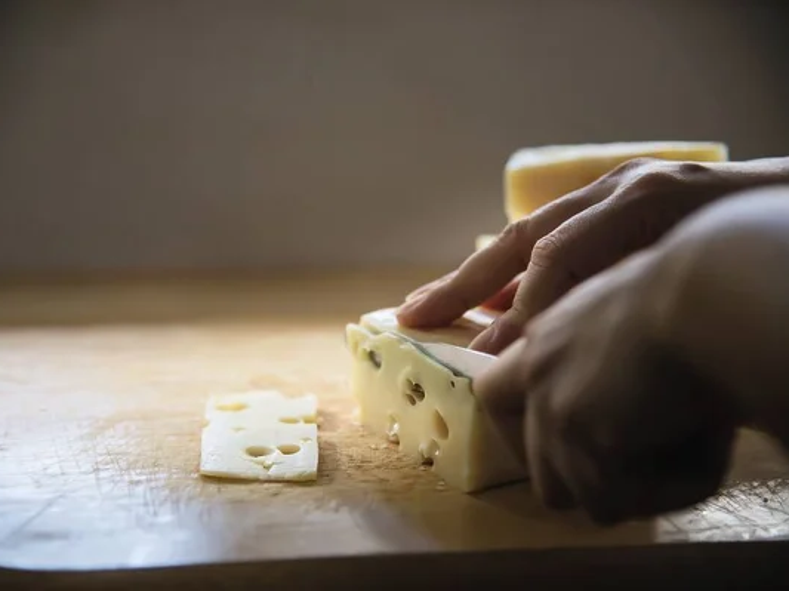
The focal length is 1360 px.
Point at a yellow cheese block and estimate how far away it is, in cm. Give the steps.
Location: (582, 168)
Edge pixels: (505, 185), (724, 144)
Size in the image = √((724 − 505)² + (185 − 144)²) = 223 px
Physical size ≈ 11.1 cm
Depth = focal length × physical size / size in the image = 1360 × 11.1 / 223 = 67.7 cm
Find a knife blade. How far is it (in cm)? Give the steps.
Location: (458, 357)
Edge pixels: (415, 344), (489, 366)
Size in the image = √((489 − 415)² + (366 − 344)²) = 77 px
Physical size ≈ 3.1 cm
Depth = focal length × physical size / size in the image = 1360 × 3.1 / 77 = 54.8 cm
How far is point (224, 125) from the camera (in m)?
0.906
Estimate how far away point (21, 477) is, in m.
0.547
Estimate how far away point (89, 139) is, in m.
0.894
